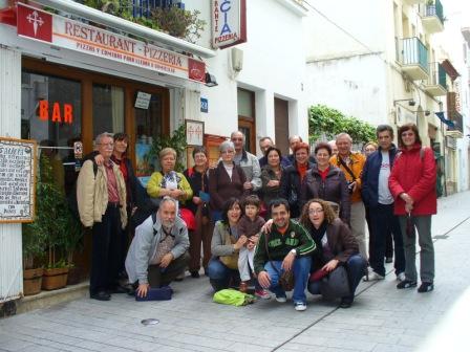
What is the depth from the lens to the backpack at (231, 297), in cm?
476.0
